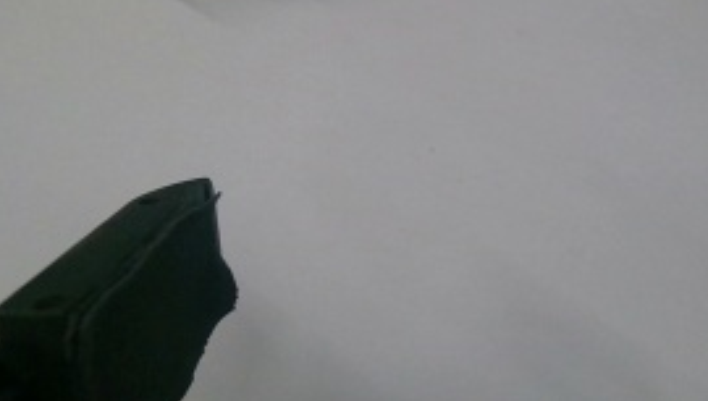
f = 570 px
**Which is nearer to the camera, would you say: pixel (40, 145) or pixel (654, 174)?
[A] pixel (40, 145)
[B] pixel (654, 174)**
A

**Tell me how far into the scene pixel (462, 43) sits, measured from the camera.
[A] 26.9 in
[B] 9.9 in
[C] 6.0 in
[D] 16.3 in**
B

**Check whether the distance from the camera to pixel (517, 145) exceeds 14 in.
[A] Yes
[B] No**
B

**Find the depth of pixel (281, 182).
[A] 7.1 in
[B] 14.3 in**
A

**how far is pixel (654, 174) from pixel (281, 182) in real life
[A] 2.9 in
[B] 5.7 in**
B

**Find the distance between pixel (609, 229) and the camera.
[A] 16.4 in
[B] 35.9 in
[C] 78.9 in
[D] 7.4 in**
D

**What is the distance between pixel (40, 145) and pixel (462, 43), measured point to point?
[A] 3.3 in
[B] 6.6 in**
B

